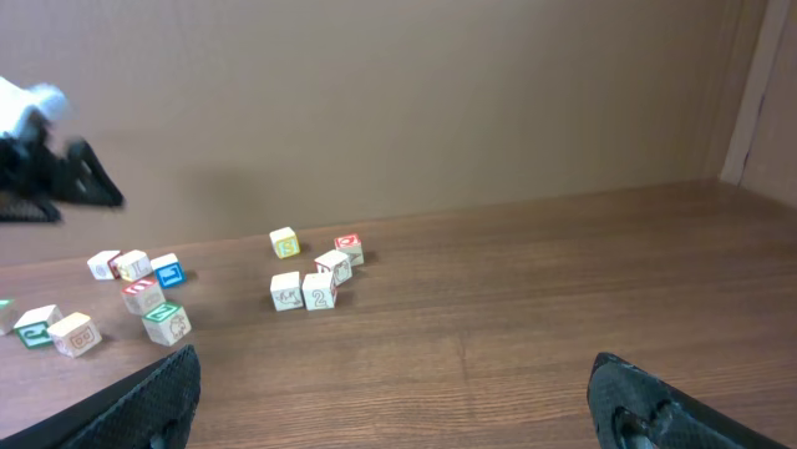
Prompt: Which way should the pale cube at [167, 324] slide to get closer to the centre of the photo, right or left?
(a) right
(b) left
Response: a

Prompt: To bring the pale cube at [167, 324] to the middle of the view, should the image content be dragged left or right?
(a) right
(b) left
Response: a

